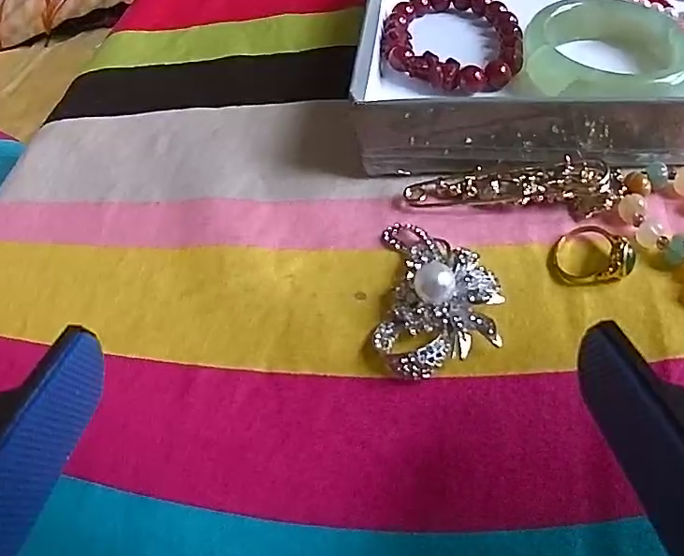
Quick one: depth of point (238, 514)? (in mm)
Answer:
140 mm
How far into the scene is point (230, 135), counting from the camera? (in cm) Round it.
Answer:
24 cm
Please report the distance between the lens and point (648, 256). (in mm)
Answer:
165 mm
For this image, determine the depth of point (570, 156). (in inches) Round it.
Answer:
7 in
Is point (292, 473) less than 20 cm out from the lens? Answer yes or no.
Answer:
yes
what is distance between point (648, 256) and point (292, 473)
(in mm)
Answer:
124 mm
